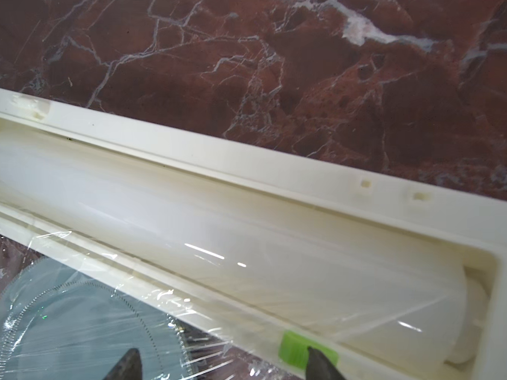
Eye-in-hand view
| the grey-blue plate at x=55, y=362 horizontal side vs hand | left |
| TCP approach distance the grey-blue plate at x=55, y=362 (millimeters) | 78 |
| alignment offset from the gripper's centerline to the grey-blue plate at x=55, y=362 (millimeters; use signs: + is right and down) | -144, 115 |
